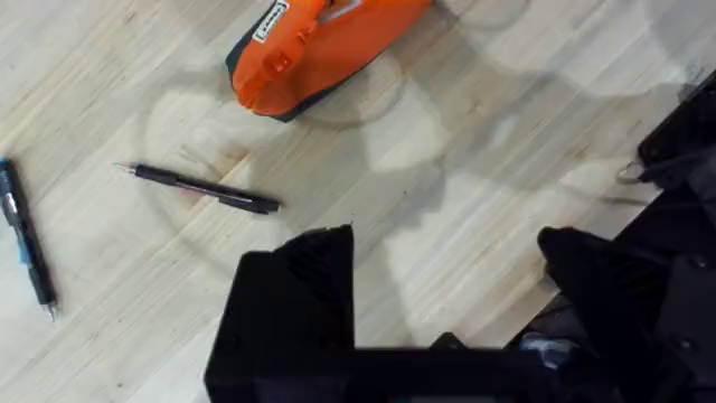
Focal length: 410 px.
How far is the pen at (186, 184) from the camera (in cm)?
35.9
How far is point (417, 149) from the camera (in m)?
0.415
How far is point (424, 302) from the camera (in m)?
0.449
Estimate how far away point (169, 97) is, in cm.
36.0
